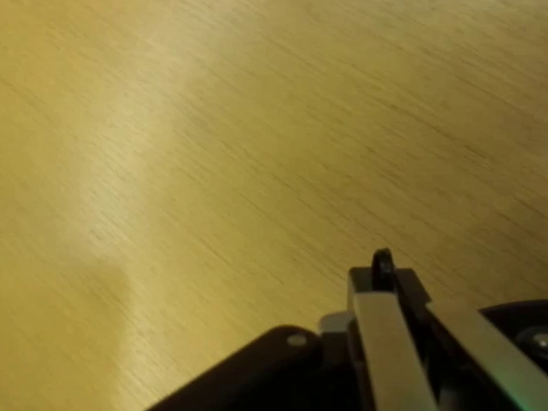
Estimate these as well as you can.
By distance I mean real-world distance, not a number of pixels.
**Question:** Could you work out the distance between the spot at pixel 187,168 and the spot at pixel 475,168?
**Answer:** 6.6 inches

**Question:** Depth to the spot at pixel 308,219, please.
**Answer:** 11.5 inches

**Question:** How far does the spot at pixel 187,168 lie from the point of view of this shot?
**Answer:** 13.0 inches

